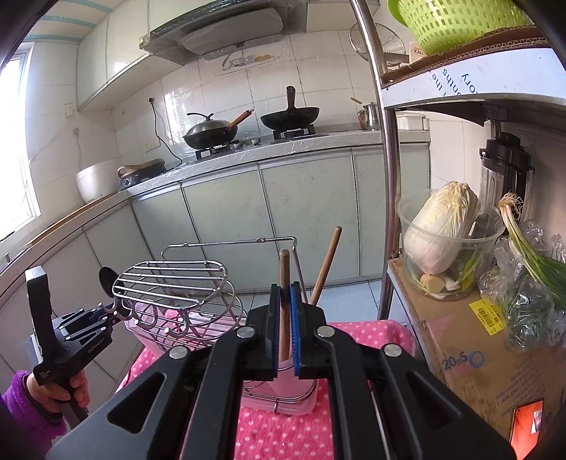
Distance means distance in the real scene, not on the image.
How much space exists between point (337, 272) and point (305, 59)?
4.408 ft

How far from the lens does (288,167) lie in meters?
0.879

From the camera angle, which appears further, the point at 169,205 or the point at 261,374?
the point at 169,205

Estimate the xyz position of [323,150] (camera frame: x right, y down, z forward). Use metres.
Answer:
(0.159, -0.337, 0.836)

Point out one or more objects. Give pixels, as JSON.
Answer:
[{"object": "wooden stick", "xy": [284, 301]}]

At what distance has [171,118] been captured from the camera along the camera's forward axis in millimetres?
1297

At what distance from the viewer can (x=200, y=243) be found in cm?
107.9

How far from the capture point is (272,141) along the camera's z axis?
39.64 inches

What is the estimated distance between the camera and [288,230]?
3.317 feet

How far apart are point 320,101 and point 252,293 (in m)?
1.276

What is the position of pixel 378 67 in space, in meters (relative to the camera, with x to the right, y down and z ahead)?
(0.188, -0.330, 0.309)

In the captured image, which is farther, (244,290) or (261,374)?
(244,290)

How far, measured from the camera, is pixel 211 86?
3.924 feet

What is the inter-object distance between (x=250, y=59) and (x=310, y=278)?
1.438m

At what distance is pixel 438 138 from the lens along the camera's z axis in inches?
26.84

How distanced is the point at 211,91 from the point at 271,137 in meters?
0.562

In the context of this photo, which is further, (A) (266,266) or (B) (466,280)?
(A) (266,266)

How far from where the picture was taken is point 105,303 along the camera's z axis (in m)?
0.731
